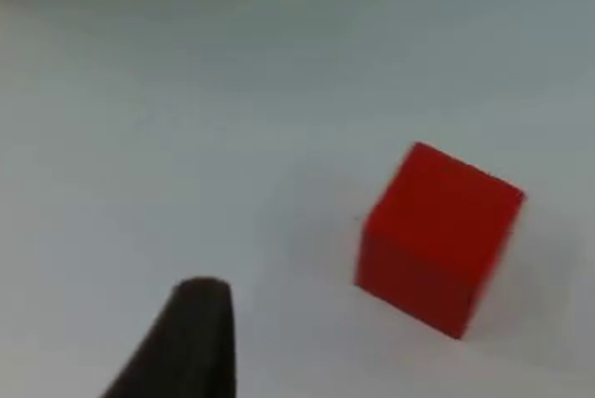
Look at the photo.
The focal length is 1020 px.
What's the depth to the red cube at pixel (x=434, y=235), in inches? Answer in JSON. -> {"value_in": 14.9}
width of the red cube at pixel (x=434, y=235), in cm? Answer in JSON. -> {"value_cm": 4.8}
